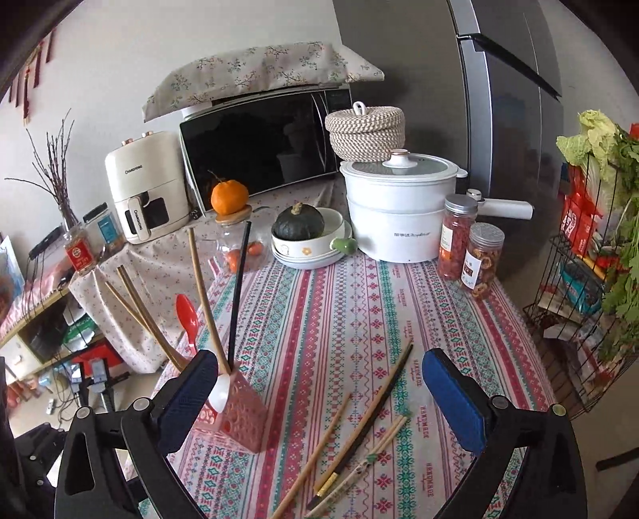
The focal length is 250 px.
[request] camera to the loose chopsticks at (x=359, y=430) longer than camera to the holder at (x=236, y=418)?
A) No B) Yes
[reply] B)
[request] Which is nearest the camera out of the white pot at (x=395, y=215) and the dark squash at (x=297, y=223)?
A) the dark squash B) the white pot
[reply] B)
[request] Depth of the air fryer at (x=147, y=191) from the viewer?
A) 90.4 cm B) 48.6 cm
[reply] B)
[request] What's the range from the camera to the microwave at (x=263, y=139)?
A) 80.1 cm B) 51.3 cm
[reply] B)
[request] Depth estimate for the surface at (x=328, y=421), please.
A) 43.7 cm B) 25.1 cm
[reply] B)
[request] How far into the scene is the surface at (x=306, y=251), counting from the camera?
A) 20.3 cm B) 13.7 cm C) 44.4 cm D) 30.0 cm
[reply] C)
